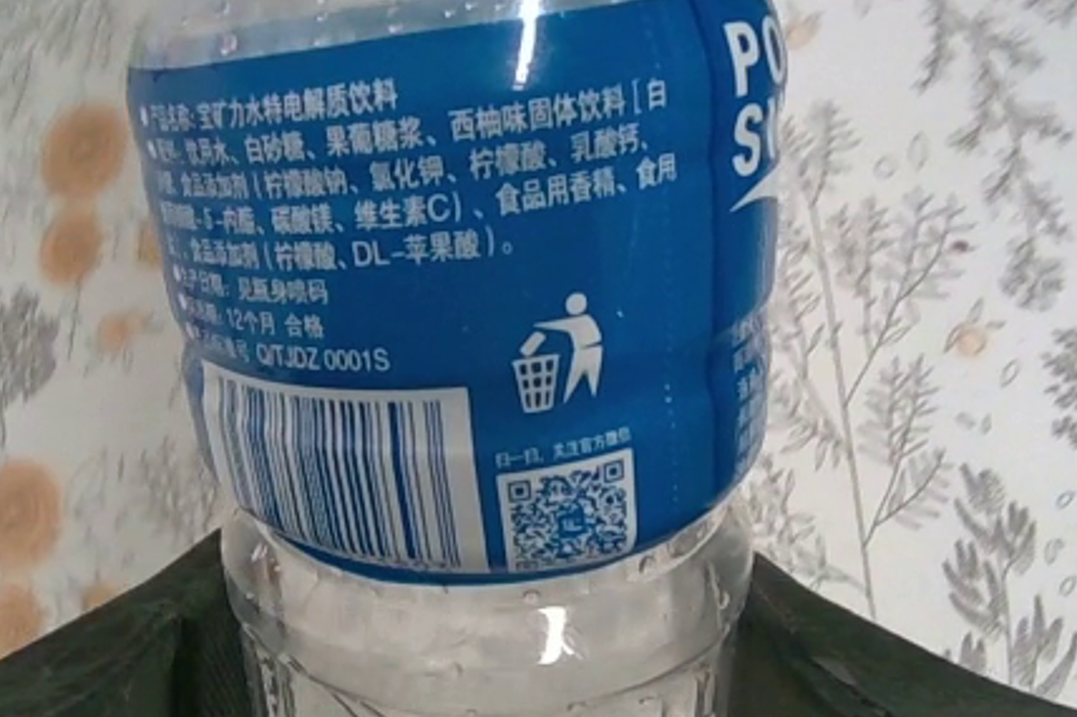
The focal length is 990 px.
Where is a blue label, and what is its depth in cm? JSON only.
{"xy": [471, 252], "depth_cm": 7.1}
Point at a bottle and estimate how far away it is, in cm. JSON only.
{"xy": [454, 94], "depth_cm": 6.8}
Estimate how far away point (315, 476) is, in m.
0.081
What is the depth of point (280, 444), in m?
0.082
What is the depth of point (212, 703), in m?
0.100
